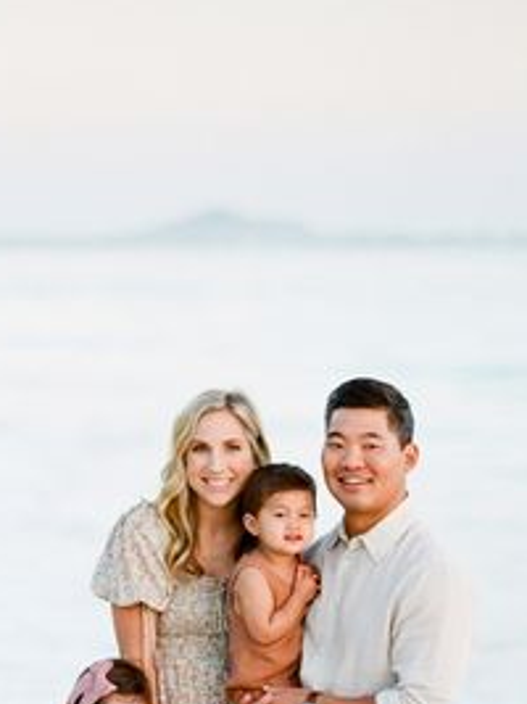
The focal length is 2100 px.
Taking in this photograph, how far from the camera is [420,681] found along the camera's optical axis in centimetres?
352

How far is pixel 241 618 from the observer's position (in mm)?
3709

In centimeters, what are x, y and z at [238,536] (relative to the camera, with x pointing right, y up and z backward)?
(-5, -34, -385)

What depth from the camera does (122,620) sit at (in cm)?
381

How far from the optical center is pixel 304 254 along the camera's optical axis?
38.7 m

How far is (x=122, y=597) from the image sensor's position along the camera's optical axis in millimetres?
3773

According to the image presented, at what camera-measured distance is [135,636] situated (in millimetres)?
3793

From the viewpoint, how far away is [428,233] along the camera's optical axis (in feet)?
111

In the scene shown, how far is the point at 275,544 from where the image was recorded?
12.0ft

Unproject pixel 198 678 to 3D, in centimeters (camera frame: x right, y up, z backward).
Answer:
(-12, -60, -382)

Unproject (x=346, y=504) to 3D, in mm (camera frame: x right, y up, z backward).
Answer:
(144, -265, -3651)

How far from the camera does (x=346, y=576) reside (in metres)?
3.68
